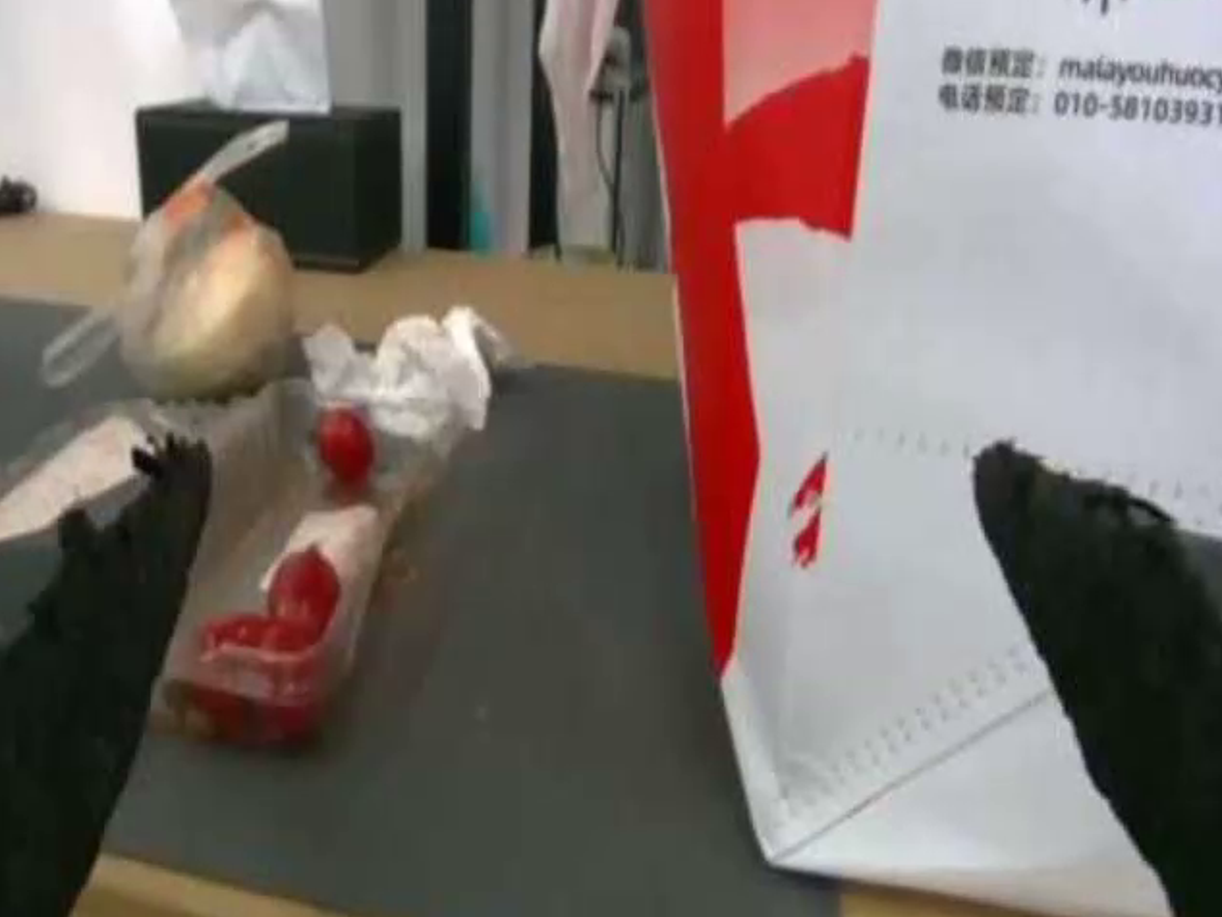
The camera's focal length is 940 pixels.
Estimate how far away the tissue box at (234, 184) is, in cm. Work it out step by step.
Physical size ≈ 22.7 cm
Edges: (139, 181), (399, 190)
Size in pixels = √((399 - 139)² + (190 - 181)²) = 260 px
Depth = focal length · physical size / size in pixels = 940 · 22.7 / 260 = 82.1 cm
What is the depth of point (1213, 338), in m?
0.203
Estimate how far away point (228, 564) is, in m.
0.384
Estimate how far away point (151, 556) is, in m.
0.107
